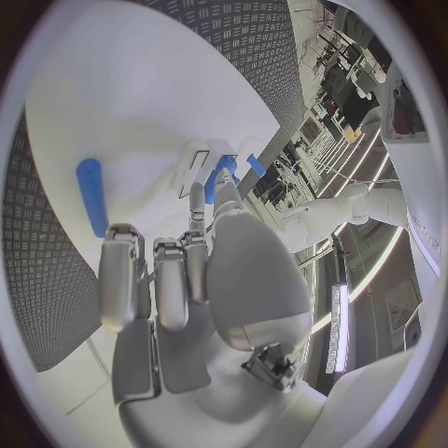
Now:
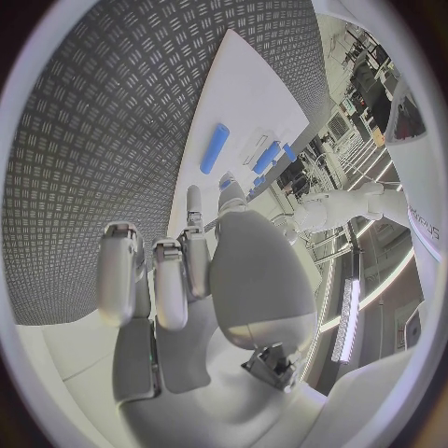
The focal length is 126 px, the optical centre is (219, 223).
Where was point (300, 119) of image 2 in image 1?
[266, 121]
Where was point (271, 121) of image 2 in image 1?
[214, 128]
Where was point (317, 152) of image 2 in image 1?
[291, 158]
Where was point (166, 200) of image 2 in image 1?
[82, 265]
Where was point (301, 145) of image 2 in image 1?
[274, 153]
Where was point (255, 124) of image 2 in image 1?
[180, 138]
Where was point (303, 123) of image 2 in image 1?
[273, 127]
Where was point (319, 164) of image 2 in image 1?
[294, 170]
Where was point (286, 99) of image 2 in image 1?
[235, 88]
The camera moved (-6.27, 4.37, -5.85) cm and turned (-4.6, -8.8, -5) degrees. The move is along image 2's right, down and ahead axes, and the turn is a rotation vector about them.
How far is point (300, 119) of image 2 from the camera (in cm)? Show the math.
Same point in image 1: (266, 121)
Lens distortion: too large to triangulate
Depth ≈ 21.8 cm
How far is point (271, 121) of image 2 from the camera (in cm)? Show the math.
Same point in image 1: (214, 128)
Lens distortion: too large to triangulate
Depth ≈ 16.5 cm
